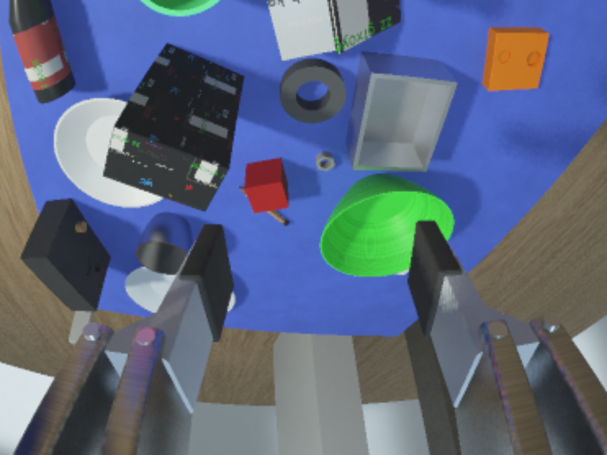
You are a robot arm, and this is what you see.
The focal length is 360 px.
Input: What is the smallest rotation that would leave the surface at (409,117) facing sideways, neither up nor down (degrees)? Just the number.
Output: 89
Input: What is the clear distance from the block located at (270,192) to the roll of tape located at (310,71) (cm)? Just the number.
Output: 6.3
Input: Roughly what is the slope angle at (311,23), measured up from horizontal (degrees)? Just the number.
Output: 0
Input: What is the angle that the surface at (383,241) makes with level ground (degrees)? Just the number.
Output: 58
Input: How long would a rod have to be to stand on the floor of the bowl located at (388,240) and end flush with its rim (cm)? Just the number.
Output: 6.3
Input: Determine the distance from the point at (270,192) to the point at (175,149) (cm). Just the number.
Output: 17.2
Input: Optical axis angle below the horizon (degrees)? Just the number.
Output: 40
